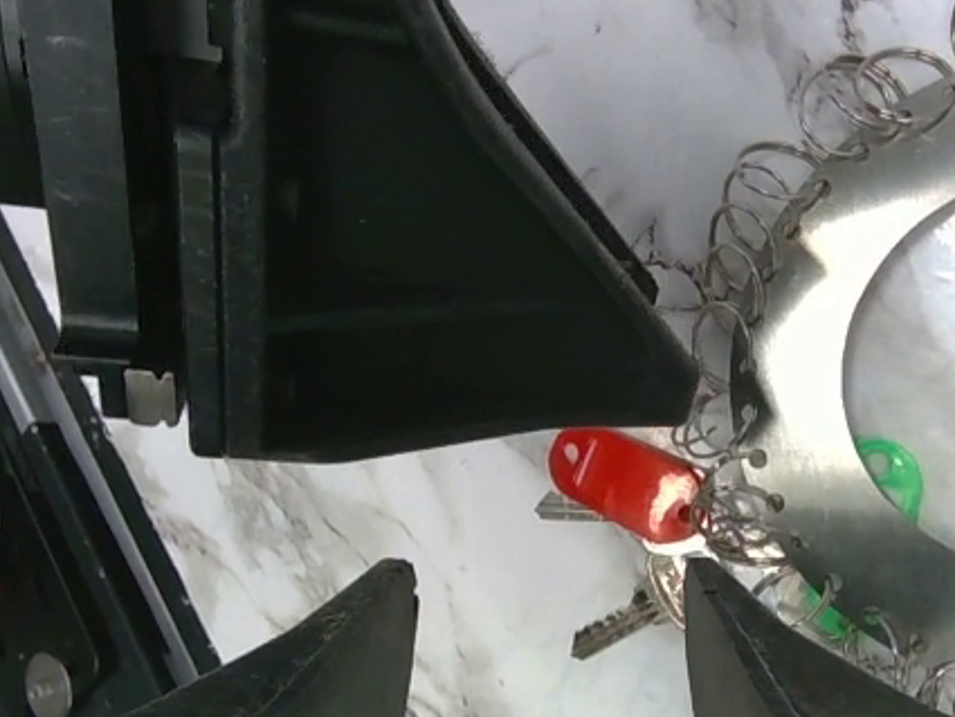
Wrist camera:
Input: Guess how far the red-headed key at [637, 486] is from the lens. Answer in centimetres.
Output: 23.6 cm
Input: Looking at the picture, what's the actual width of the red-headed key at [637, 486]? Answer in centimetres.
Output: 2.2 cm
